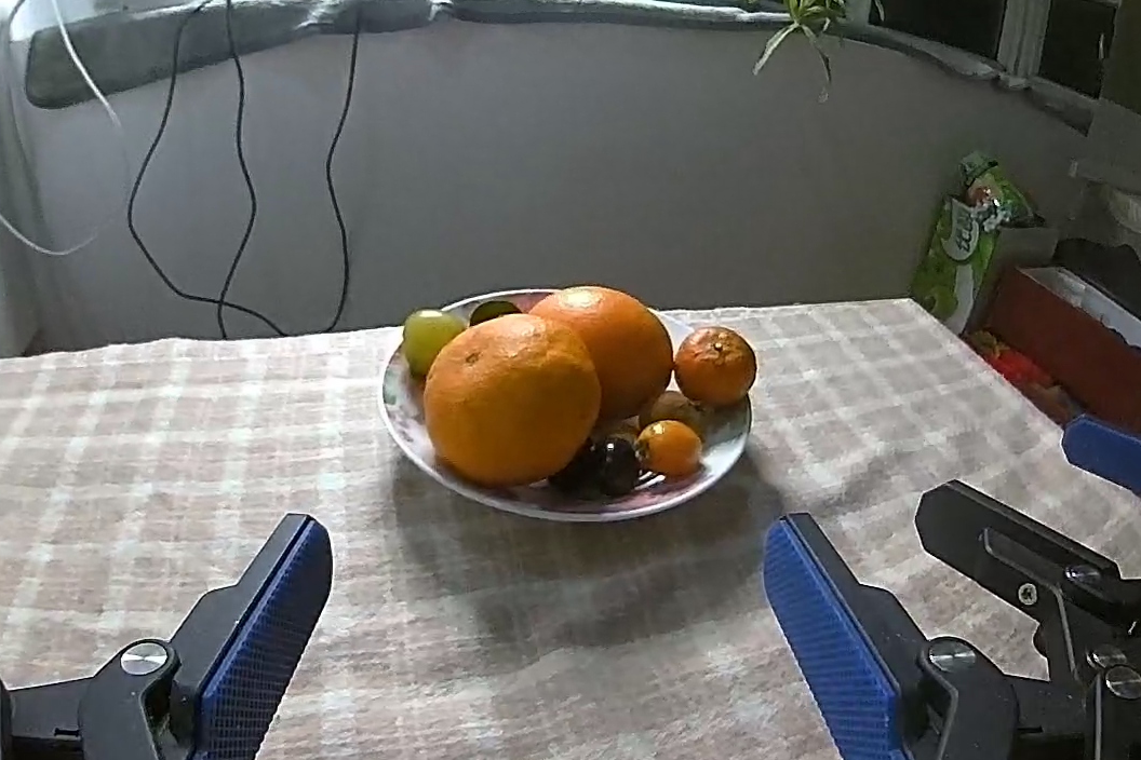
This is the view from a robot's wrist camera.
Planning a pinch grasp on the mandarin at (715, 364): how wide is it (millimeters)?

About 39 millimeters.

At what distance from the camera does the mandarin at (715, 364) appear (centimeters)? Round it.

About 29 centimeters.

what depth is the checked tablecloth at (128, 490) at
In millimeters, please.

About 266 millimeters.

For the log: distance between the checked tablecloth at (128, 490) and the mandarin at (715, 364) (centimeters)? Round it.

About 28 centimeters.

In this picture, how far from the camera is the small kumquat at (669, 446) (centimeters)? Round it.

About 27 centimeters.

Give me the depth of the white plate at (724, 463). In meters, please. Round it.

About 0.27 meters.

